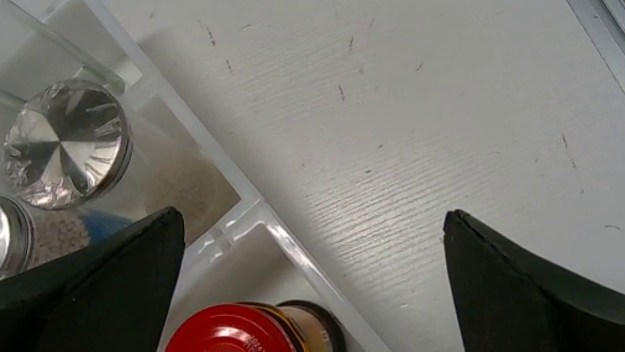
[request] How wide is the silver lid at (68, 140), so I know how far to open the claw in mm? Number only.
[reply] 68
